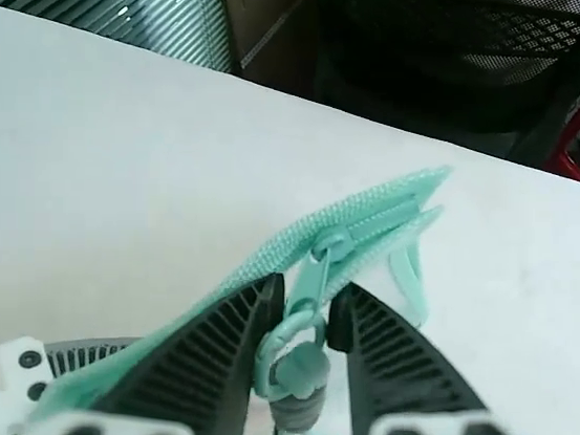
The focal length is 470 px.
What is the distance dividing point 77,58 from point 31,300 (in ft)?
0.841

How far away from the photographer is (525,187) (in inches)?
15.66

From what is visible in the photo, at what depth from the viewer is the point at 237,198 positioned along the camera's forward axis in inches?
15.28

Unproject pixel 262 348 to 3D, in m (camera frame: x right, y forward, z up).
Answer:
(-0.007, 0.118, -0.032)

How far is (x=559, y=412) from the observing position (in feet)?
0.988

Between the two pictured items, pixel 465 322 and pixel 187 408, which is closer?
pixel 187 408

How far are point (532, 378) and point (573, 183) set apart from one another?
18.3 cm

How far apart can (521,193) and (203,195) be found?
0.877 feet

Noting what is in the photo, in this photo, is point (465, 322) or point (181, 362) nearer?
point (181, 362)

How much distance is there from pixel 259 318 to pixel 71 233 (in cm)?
29.7

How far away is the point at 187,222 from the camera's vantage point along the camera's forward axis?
0.375 meters

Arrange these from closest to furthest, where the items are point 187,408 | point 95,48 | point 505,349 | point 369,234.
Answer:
point 187,408 → point 369,234 → point 505,349 → point 95,48

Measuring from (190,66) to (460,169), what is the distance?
27.8cm

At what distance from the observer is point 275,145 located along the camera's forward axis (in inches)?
16.53

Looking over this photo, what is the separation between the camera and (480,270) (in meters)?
0.355

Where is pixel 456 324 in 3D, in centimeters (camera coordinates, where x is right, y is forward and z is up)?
(11.9, 33.2, -7.6)

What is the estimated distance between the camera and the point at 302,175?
0.402m

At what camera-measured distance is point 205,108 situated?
0.442 metres

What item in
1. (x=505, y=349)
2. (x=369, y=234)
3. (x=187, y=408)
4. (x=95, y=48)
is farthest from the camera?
(x=95, y=48)

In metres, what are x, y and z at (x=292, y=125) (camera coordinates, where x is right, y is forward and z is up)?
(0.002, 0.433, 0.085)

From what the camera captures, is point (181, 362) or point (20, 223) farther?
point (20, 223)

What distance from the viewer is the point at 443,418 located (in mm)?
78

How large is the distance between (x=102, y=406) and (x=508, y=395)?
297mm
